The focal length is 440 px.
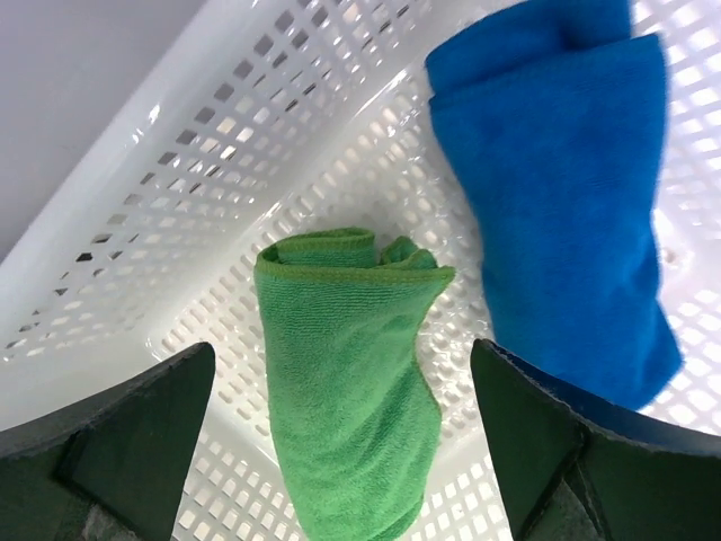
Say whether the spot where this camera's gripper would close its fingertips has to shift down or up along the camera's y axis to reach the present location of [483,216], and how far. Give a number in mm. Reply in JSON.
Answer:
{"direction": "up", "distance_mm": 50}

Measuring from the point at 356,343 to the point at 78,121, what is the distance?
0.673 feet

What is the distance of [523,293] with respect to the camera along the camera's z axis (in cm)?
19.2

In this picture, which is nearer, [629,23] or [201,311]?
[629,23]

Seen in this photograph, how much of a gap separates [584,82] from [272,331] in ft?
0.502

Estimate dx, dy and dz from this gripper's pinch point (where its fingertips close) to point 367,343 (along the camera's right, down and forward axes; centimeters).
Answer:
(0.8, 0.6, 4.4)

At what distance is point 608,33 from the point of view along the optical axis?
0.489 ft

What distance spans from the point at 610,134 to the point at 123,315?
0.243 m

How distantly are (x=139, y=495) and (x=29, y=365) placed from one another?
152 mm

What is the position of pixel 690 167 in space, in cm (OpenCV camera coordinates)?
(14.5, -4.8, 19.6)

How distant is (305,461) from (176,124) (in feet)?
0.495

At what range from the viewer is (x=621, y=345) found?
0.194 metres

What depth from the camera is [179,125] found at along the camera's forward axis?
0.149 metres

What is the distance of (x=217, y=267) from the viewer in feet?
0.852

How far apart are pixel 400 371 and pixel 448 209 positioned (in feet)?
0.303

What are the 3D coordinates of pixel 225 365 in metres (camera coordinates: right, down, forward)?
(-0.089, 0.057, 0.274)

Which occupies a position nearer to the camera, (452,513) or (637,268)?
(637,268)

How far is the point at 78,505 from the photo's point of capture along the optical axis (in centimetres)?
7.6

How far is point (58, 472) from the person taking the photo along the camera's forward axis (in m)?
0.070

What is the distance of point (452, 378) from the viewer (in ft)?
0.878

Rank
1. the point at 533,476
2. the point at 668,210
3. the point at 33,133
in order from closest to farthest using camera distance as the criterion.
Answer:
the point at 533,476, the point at 668,210, the point at 33,133

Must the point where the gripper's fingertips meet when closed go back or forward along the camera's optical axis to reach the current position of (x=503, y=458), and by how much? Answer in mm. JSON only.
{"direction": "back", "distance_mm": 31}

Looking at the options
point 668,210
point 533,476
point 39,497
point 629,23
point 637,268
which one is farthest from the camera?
point 668,210

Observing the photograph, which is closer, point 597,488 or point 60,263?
point 597,488

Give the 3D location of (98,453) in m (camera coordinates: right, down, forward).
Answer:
(-0.050, 0.034, 0.081)

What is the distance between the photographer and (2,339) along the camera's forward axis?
0.172 m

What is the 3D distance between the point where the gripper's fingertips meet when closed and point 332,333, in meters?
0.034
